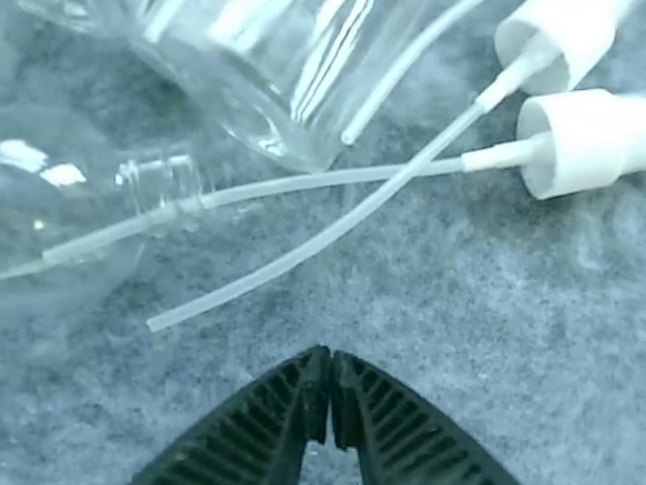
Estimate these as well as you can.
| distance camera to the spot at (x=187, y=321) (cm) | 14 |
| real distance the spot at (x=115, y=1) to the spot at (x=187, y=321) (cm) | 9 |
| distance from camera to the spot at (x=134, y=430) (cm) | 14 |
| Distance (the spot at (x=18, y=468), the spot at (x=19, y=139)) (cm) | 8 |
